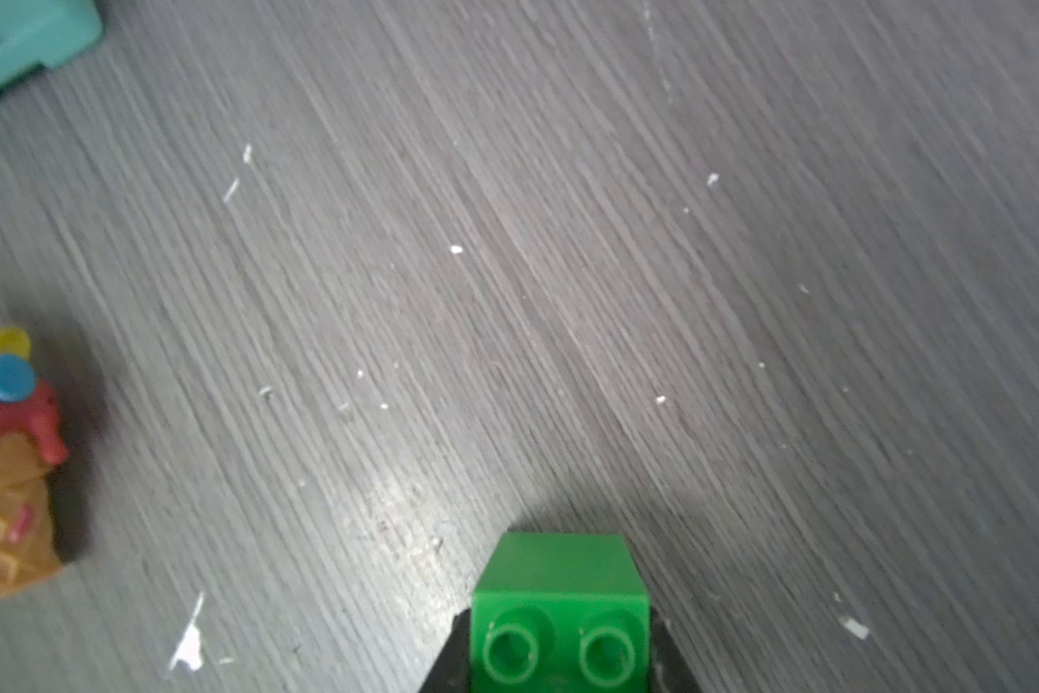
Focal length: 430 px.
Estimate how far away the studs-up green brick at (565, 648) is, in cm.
7.7
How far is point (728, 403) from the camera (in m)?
0.113
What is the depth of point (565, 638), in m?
0.077
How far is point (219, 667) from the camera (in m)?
0.116
